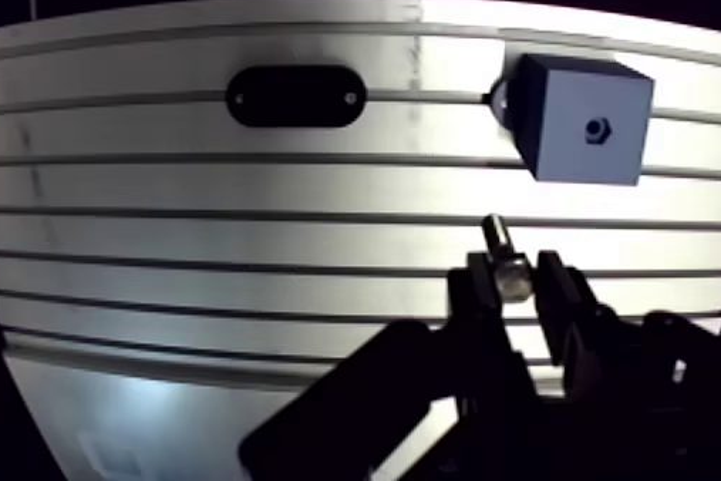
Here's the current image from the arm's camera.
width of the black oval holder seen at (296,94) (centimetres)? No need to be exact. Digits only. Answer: 5
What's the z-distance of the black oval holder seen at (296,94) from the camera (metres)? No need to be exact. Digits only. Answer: 0.37
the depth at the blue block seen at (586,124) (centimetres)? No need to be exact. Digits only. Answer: 33
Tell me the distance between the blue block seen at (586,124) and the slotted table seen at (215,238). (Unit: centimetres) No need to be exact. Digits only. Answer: 31
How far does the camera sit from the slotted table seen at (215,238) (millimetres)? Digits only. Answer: 439
